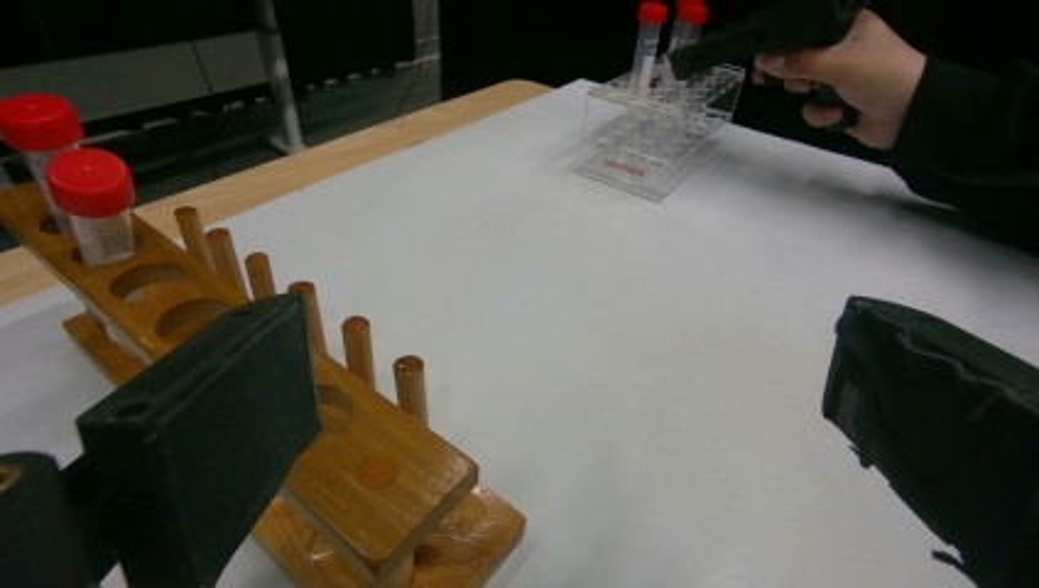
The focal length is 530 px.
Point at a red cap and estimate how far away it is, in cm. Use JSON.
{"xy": [89, 172], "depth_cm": 16.4}
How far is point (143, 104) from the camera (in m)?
1.450
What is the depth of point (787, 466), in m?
0.242
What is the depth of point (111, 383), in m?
0.246
